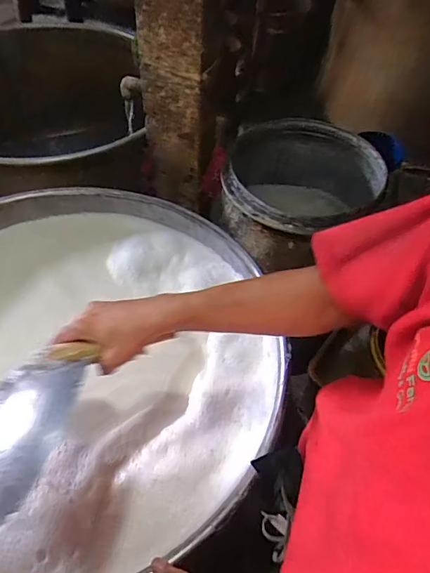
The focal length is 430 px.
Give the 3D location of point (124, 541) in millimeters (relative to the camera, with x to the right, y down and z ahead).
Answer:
(-132, 374, 634)

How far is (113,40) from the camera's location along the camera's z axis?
4.801ft

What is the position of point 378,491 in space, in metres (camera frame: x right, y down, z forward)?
(0.117, 0.147, 0.310)

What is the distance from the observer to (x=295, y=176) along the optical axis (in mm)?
1396

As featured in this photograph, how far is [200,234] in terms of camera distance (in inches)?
37.14

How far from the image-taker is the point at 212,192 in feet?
3.892

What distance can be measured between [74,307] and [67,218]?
0.813 feet

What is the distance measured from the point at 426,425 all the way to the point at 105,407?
581 mm

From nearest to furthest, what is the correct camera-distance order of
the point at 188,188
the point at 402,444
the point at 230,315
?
the point at 402,444, the point at 230,315, the point at 188,188

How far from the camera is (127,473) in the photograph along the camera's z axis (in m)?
0.681

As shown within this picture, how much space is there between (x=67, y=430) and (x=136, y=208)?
50.0cm

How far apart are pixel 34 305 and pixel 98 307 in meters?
0.382

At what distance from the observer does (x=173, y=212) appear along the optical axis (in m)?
0.960

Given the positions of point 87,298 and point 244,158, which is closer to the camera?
point 87,298

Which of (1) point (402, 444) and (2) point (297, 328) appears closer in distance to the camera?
(1) point (402, 444)

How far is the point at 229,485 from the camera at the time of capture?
66.6 cm

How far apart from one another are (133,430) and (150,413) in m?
0.039

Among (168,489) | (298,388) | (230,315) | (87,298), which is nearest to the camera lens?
(230,315)

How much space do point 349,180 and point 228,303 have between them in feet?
3.476

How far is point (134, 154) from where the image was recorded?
1161 mm

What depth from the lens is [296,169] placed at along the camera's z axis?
53.86 inches

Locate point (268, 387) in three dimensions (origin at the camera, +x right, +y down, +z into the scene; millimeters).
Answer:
(91, 174, 744)

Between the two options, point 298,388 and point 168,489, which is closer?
point 168,489
